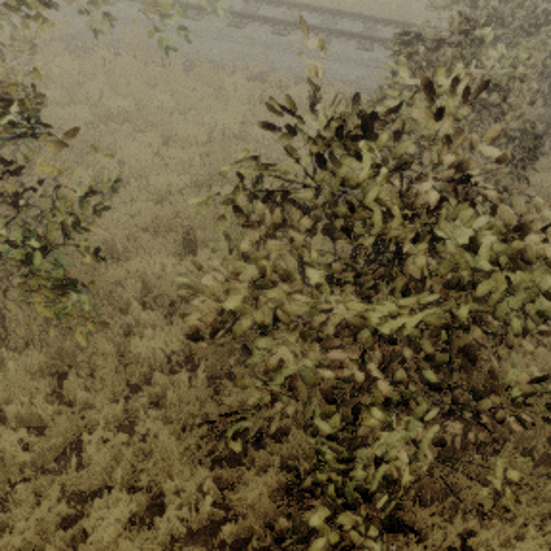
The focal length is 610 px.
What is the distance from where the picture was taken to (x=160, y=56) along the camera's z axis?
14229 mm

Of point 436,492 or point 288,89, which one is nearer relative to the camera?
point 436,492

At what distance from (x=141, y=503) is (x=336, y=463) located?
243 cm

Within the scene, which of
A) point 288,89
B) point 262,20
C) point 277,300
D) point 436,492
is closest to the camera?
point 277,300

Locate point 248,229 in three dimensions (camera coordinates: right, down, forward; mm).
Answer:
(-149, -279, 4190)

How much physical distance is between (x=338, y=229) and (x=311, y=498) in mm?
2445

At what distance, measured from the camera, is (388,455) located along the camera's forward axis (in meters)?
3.98

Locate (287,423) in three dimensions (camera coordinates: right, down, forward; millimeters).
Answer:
(102, 1141, 4615)

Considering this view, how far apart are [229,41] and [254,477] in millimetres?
11535

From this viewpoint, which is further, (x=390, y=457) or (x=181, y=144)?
(x=181, y=144)

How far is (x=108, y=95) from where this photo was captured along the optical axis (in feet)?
40.7

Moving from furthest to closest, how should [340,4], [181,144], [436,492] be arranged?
[340,4] → [181,144] → [436,492]

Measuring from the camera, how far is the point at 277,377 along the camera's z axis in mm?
3952

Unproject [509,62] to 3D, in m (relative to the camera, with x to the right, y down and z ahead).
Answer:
(3.07, -2.72, 8.04)

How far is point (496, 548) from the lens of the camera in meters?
5.17

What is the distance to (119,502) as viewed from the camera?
209 inches

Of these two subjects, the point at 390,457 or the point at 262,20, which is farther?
the point at 262,20

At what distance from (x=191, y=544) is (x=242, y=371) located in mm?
1979

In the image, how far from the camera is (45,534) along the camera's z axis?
5365mm

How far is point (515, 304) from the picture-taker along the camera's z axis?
3962 mm

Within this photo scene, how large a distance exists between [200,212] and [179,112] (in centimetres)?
838

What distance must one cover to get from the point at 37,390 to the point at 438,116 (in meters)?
4.95

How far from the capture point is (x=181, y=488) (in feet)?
19.0
